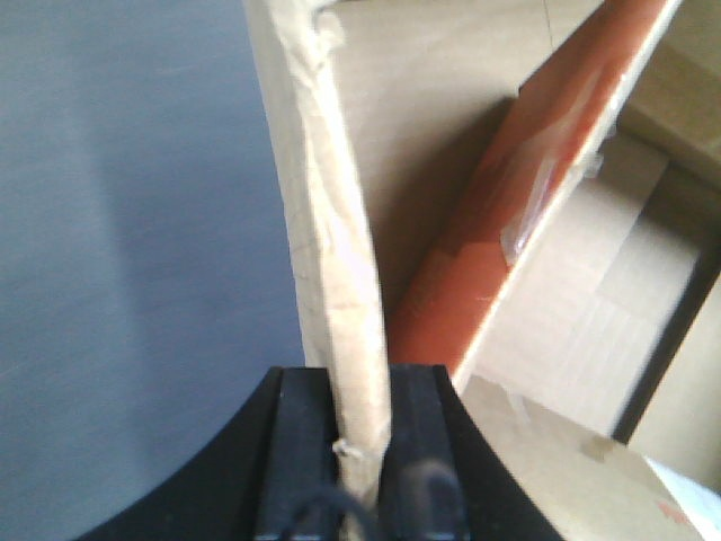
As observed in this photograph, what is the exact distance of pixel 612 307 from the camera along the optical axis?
1.034ft

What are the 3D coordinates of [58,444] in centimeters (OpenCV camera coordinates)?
(-20.6, 14.2, 39.9)

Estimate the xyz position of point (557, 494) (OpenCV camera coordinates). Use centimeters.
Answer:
(8.1, 9.6, 21.6)

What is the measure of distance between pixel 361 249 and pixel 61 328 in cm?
40.2

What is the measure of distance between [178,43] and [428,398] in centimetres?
50.6

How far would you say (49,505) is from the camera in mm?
388

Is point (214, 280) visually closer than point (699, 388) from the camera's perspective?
No

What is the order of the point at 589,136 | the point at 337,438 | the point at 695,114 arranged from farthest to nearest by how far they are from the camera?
the point at 695,114 > the point at 589,136 > the point at 337,438

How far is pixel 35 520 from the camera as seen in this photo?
0.383 m

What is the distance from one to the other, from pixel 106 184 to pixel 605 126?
421mm

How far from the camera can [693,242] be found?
1.054ft

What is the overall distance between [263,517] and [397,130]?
9.81 inches

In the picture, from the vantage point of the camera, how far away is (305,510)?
76 millimetres

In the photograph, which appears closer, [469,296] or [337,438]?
[337,438]

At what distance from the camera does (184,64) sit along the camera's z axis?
0.520 metres

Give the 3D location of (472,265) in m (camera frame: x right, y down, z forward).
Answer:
(0.044, 0.007, 0.195)

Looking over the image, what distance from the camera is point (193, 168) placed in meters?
0.489

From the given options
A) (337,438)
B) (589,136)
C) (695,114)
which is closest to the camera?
(337,438)

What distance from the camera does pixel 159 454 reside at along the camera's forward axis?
410 millimetres

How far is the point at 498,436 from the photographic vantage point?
0.247 metres

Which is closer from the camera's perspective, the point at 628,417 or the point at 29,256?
the point at 628,417

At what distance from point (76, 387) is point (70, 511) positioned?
0.084m

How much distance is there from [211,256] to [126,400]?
4.99 inches
